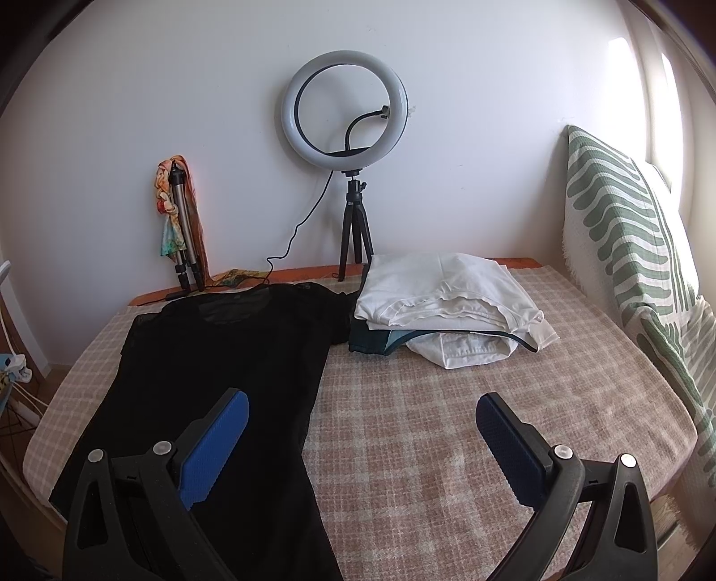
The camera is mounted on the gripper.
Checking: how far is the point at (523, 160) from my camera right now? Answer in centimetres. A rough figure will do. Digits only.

53

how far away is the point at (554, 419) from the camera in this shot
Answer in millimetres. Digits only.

245

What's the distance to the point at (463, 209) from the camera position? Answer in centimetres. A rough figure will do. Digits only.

60

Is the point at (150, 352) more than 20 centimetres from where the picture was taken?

Yes.

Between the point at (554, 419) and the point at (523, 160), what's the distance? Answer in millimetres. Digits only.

599

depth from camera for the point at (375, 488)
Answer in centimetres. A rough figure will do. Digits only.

22

